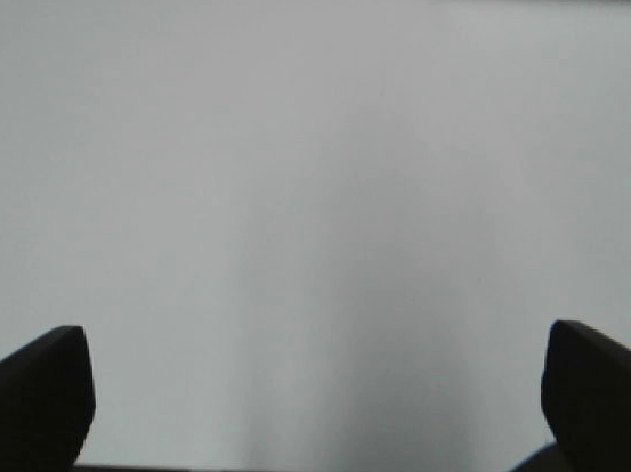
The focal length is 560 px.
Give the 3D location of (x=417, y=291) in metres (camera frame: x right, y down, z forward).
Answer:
(0.060, 0.033, 0.335)

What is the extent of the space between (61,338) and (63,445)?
0.02m

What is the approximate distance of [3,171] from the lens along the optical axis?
1.170 ft

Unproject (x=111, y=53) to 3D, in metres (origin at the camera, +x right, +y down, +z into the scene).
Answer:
(-0.141, -0.126, 0.388)

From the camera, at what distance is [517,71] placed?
388 mm

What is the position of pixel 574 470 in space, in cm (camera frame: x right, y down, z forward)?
(5.1, 4.6, 11.2)

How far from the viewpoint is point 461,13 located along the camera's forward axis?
0.40 metres

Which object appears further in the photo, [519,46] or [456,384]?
[519,46]

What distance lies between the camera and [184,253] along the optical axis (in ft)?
1.12

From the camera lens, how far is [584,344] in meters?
0.11

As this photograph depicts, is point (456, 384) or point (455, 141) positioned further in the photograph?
point (455, 141)

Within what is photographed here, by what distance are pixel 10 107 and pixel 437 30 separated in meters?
0.29

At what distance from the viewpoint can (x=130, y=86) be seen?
38.0 cm

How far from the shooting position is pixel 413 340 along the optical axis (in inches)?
12.77

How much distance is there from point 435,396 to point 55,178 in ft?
0.86

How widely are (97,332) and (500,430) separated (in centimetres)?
22.8

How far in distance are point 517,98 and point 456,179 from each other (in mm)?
76

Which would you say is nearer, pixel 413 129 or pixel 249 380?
pixel 249 380

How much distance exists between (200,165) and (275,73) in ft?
0.28

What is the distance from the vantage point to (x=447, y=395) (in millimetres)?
313

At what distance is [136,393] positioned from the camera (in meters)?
0.31
